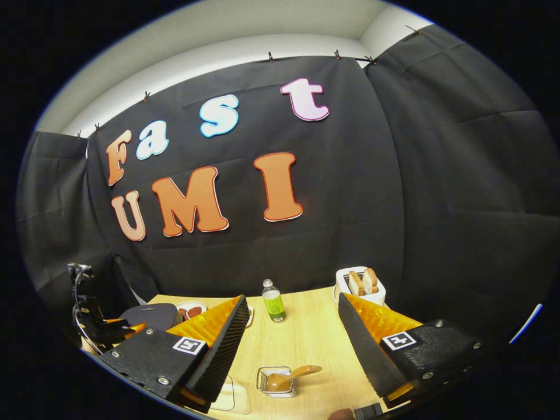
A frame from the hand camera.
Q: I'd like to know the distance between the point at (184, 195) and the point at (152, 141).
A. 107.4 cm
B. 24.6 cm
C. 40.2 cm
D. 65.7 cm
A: C.
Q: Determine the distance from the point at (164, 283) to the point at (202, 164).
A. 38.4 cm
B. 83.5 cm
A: B.
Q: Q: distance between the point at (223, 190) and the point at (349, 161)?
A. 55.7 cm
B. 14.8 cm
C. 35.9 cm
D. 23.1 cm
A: A.
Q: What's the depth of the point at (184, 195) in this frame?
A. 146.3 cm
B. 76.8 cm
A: B.
